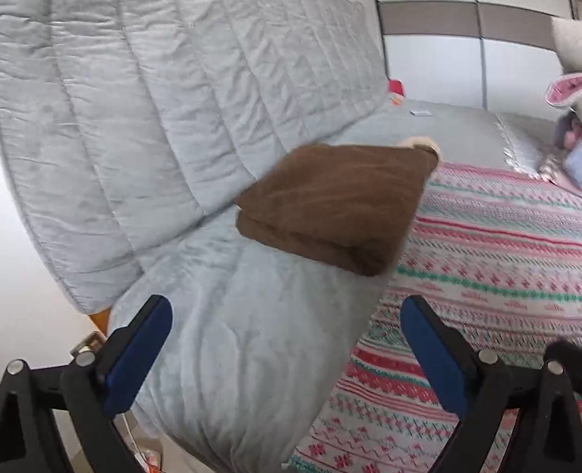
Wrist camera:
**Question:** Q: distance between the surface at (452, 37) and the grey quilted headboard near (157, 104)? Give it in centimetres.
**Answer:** 216.7

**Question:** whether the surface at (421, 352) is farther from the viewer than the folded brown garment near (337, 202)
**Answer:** No

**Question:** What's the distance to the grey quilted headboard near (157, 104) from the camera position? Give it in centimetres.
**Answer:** 39.9

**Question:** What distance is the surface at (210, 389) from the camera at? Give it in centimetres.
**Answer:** 26.0

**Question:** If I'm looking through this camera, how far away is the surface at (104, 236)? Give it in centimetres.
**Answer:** 36.4

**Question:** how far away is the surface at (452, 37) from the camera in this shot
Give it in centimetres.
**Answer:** 145.8

